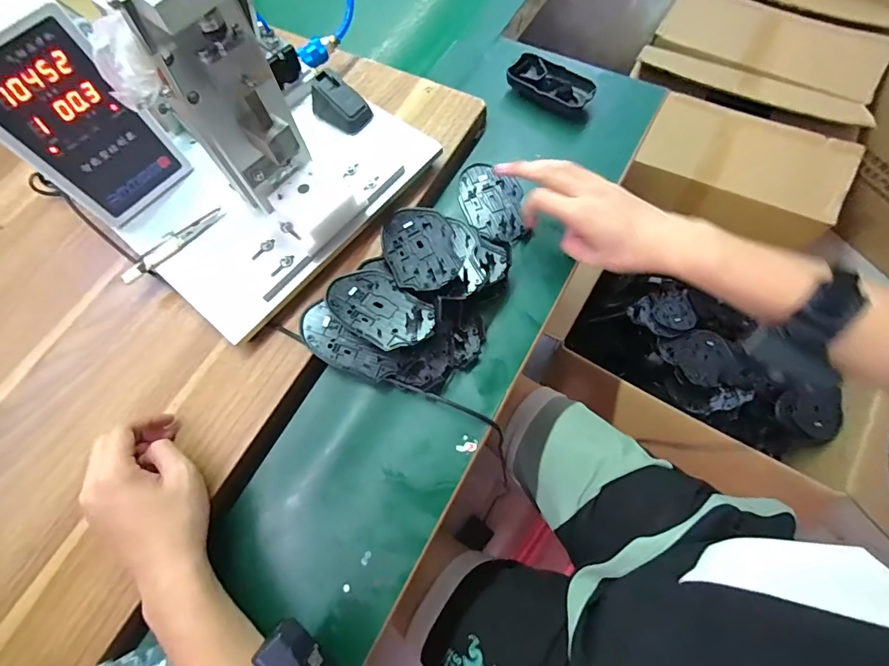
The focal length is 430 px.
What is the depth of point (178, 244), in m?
0.450
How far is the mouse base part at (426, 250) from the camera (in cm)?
44.7
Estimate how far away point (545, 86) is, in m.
0.537
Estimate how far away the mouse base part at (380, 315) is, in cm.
42.2
